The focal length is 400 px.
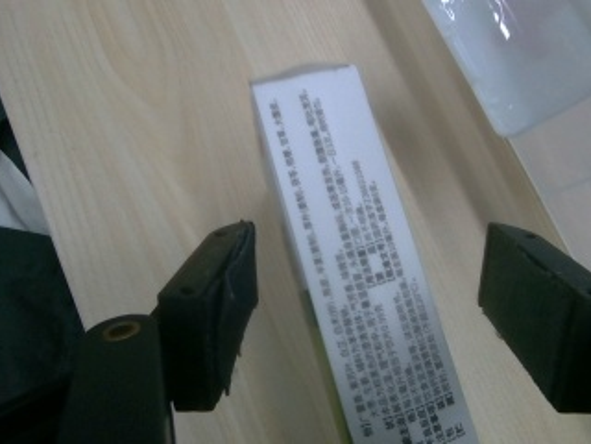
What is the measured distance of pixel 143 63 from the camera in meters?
0.20

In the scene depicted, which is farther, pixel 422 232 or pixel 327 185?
pixel 422 232

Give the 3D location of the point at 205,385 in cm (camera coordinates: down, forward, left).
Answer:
(2.9, 7.2, 1.6)

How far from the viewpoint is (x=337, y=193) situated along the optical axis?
0.09m

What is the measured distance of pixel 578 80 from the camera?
0.12m

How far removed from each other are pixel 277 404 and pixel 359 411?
0.10 m

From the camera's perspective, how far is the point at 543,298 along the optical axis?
2.89 inches

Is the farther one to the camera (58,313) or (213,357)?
(58,313)

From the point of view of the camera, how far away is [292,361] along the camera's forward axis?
0.17 metres

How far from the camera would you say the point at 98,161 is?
0.19m

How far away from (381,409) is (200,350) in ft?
0.14

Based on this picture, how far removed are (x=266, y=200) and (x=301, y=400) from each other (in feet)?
0.29

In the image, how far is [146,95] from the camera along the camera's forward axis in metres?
0.19

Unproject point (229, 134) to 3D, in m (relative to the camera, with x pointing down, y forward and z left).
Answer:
(-0.041, 0.191, 0.030)

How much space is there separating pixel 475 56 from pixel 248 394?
6.37 inches

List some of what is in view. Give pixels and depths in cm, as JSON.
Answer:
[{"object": "bin", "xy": [551, 65], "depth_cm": 12.7}, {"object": "small white box", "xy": [361, 250], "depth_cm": 9.1}]

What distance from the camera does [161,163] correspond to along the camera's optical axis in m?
0.19

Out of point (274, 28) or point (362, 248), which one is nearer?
point (362, 248)
